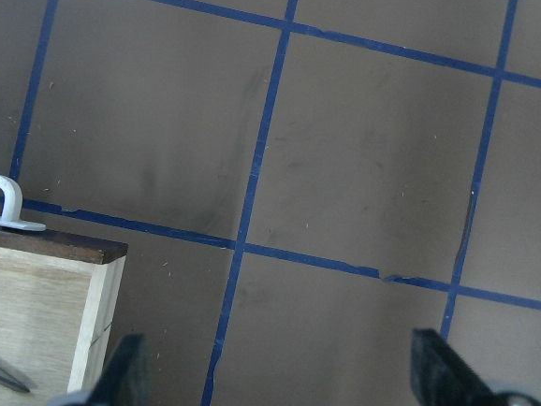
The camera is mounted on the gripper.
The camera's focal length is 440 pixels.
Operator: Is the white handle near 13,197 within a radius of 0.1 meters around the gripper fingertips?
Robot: No.
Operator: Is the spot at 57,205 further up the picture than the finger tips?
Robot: Yes.
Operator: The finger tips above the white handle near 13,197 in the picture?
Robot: No.
